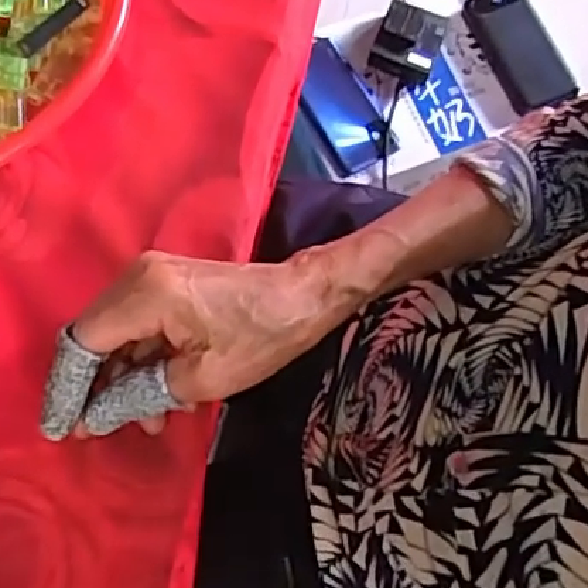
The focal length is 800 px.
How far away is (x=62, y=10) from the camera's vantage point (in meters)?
0.433

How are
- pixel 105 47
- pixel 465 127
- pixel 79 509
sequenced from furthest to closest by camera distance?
pixel 465 127, pixel 105 47, pixel 79 509

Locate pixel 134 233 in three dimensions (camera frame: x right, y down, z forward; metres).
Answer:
(-0.083, -0.032, 0.419)

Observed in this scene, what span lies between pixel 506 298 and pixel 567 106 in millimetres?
131

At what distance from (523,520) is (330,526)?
0.128 m

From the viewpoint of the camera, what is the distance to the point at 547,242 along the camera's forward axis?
42.8 cm

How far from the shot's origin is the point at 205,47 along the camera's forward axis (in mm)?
456

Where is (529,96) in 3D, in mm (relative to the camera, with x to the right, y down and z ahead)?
(273, -229, 914)

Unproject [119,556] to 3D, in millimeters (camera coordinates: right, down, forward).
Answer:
(-81, 121, 390)

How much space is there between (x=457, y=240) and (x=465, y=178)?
0.039m

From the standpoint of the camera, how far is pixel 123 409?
0.367m

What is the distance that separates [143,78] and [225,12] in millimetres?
66

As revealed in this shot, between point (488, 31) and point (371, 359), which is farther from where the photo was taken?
point (488, 31)

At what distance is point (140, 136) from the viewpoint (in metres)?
0.432

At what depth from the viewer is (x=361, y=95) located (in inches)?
35.82

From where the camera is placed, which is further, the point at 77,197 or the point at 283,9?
the point at 283,9

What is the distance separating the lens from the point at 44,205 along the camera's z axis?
1.390 ft

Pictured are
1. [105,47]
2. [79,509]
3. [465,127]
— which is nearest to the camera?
[79,509]

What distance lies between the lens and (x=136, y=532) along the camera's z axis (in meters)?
0.392

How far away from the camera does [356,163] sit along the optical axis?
86.9 centimetres

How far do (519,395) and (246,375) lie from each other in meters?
0.120

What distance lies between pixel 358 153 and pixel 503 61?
0.762 ft
